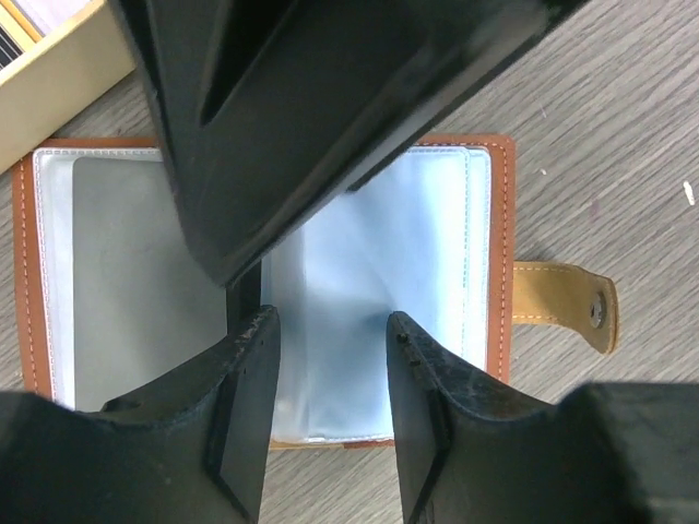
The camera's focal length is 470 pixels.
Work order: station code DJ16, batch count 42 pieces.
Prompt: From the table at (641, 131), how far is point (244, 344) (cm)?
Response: 15.1 centimeters

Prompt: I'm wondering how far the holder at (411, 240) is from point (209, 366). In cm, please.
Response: 8.1 centimeters

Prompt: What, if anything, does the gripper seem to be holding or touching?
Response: Possibly a clear plastic sleeve; no firm grip visible

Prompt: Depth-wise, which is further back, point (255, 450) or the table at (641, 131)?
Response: the table at (641, 131)

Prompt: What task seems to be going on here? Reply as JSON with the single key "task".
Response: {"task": "handling the clear sleeves of an open wallet or card holder"}

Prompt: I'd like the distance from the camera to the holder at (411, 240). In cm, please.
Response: 15.4 centimeters

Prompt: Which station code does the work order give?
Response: The work order gives station code DJ16.

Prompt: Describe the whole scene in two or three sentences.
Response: A black gripper reaches over an open brown-edged wallet or card holder with clear plastic sleeves, lying on a grey wood-grain surface. A tan strap with a metal snap sticks out from its right side. Part of a light-coloured box or tray shows in the top left corner.

